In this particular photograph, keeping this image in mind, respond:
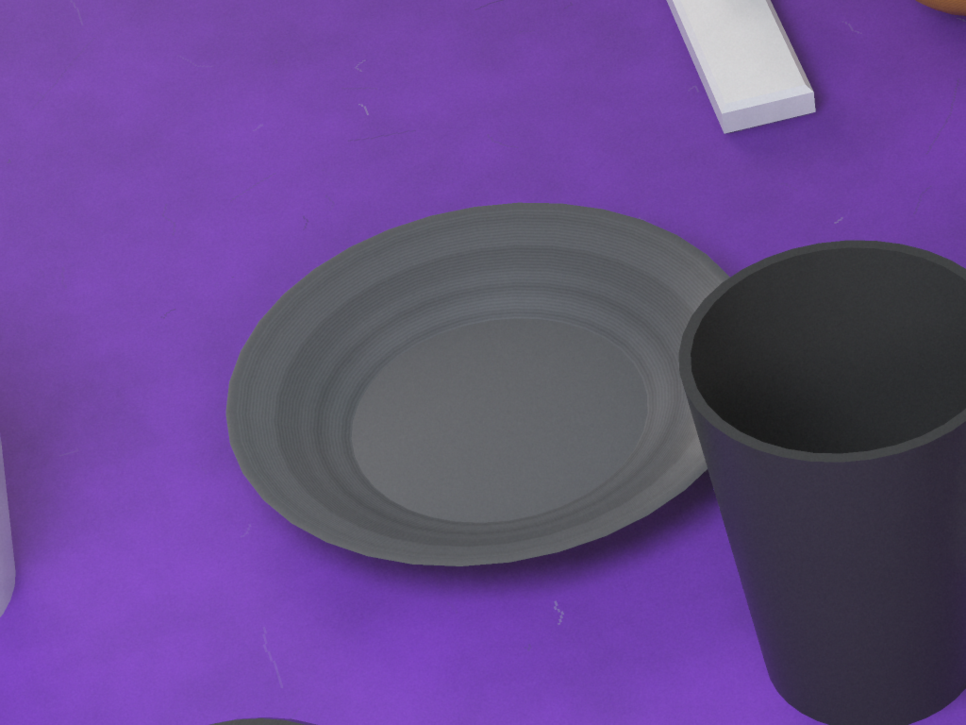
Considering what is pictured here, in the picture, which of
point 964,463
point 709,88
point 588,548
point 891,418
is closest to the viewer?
point 964,463

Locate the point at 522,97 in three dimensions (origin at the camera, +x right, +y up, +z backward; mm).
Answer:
(13, 86, -1131)

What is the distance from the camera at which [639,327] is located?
102.6 cm

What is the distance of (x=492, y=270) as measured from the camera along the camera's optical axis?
1049 millimetres

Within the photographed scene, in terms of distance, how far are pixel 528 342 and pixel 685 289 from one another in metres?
0.05

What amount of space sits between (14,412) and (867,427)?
0.908ft

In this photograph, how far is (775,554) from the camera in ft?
2.83

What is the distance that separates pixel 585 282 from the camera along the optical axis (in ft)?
3.42

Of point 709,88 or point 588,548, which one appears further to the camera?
point 709,88

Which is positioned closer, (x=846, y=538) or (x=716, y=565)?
(x=846, y=538)

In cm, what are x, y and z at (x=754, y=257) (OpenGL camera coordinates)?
(8.2, 3.2, -105.5)

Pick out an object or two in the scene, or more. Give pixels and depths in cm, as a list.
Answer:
- plate (476, 385): 102.3 cm

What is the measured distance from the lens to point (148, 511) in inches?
39.68

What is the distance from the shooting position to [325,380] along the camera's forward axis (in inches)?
40.37

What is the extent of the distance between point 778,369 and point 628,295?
0.452 feet

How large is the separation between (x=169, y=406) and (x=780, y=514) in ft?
0.84

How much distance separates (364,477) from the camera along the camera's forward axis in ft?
3.28

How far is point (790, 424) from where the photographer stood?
0.91 metres
